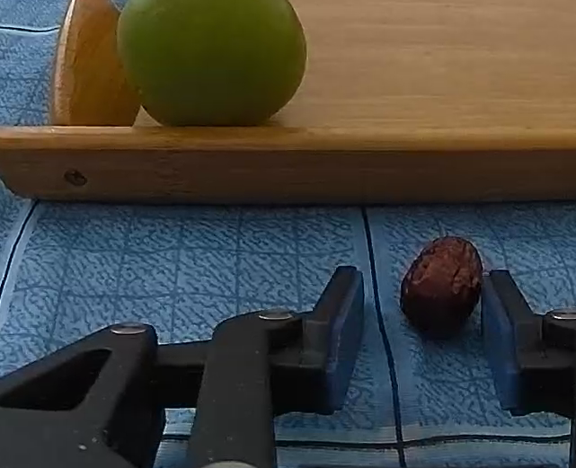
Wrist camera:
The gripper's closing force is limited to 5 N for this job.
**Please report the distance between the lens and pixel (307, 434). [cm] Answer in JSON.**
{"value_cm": 15}

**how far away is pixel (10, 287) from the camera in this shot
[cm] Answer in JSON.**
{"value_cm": 18}

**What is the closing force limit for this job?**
The closing force limit is 5 N.

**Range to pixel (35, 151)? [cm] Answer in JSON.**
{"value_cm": 20}

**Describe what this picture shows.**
Black gripper fingers are on either side of a small, wrinkled, dark reddish-brown object on a blue patterned cloth, with a round green object in a wooden tray behind it.

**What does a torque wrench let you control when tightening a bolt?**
It lets you control how much turning force is applied to the bolt.

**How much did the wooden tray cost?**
I can't tell the tray's price from the photo.

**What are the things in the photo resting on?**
A blue patterned cloth

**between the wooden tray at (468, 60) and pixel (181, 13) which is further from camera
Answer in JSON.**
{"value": "wooden tray at (468, 60)"}

